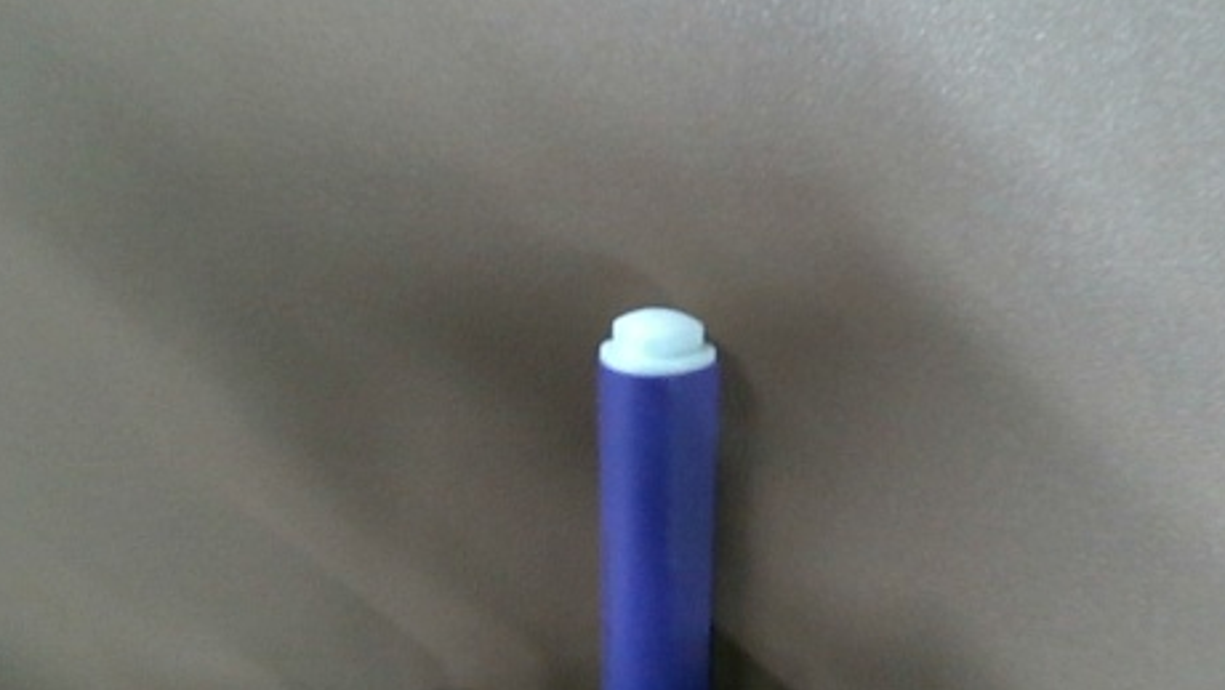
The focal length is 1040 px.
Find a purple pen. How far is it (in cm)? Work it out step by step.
Pixel: (659, 630)
Edge pixels: (603, 654), (709, 654)
Span in the image = 709 − 603 = 106 px
Physical span ≈ 1.5 cm
Depth = focal length × physical span / span in the image = 1040 × 1.5 / 106 = 14.7 cm
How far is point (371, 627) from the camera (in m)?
0.154
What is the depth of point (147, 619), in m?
0.158
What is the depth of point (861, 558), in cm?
14.4
